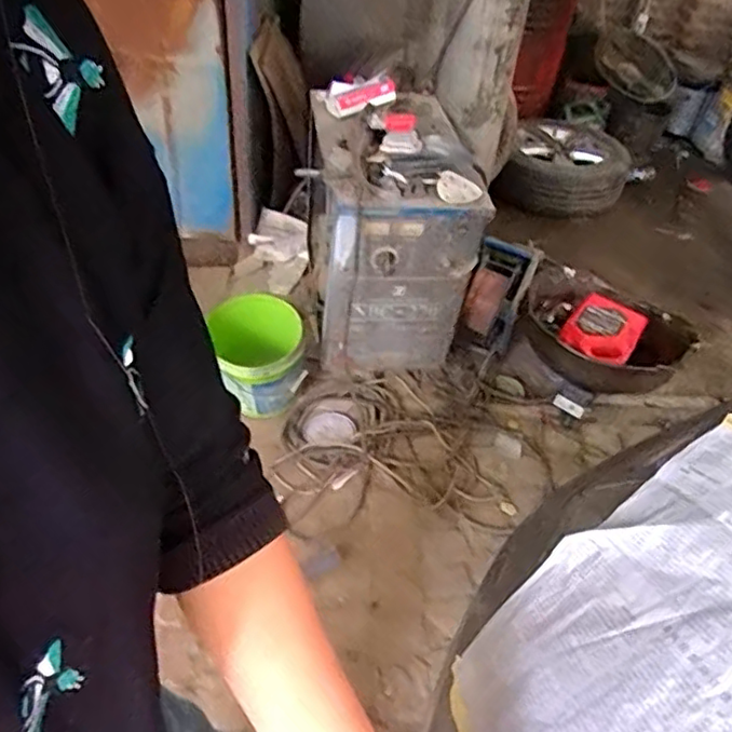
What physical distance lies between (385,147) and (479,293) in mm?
512

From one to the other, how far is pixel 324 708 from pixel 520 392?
159.5 cm

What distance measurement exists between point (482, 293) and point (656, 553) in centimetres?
138.3

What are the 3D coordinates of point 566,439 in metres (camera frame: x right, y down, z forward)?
(0.557, 0.206, 1.815)

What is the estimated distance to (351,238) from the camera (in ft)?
5.03

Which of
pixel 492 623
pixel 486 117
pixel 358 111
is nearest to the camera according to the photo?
pixel 492 623

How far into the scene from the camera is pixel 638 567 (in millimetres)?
552

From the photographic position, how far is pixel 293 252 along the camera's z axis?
229.6 cm

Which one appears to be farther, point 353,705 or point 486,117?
point 486,117

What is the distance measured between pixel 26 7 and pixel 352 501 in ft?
5.03

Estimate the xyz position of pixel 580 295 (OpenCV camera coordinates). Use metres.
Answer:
(0.697, -0.230, 2.122)

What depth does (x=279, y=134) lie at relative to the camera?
229.3cm

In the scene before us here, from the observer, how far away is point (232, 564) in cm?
41.4

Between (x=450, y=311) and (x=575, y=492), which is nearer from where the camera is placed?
(x=575, y=492)

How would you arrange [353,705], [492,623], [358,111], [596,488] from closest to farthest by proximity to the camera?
1. [353,705]
2. [492,623]
3. [596,488]
4. [358,111]

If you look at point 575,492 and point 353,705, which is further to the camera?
point 575,492

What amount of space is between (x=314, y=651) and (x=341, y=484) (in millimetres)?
1307

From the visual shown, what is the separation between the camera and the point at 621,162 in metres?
2.65

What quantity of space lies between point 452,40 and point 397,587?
1439mm

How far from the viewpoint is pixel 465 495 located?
1681 millimetres

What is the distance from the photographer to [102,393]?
9.66 inches

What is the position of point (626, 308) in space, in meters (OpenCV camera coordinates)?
(0.800, -0.177, 2.004)

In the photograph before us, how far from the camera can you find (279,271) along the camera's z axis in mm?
2280
